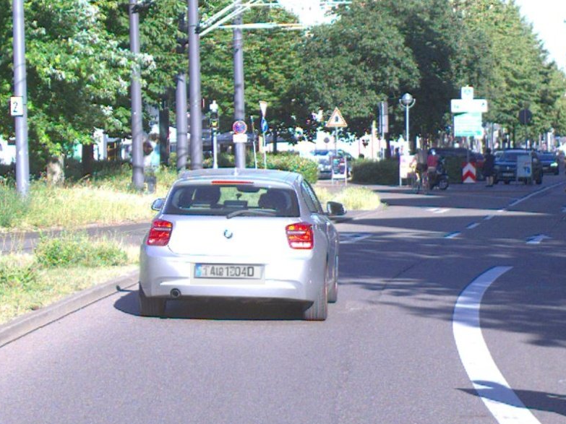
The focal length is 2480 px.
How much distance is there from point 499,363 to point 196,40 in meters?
47.8

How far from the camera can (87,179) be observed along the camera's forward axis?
6189 cm

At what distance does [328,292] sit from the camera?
2229 cm

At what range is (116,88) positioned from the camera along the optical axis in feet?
191

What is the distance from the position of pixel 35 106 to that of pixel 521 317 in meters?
29.2

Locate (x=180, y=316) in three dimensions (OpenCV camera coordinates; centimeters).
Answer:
(-96, 97, 2304)

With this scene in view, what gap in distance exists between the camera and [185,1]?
66539 mm

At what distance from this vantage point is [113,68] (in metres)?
54.4

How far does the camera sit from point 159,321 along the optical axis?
22883 millimetres

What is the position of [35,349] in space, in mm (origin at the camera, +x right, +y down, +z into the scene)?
(-1960, 1084, 19600)

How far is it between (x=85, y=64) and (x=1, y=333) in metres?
35.4

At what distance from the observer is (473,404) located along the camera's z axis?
16045mm

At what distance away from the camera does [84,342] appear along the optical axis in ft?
67.4

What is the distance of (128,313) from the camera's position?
78.2 ft

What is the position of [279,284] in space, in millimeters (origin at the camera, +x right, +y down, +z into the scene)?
(-34, 645, 22087)
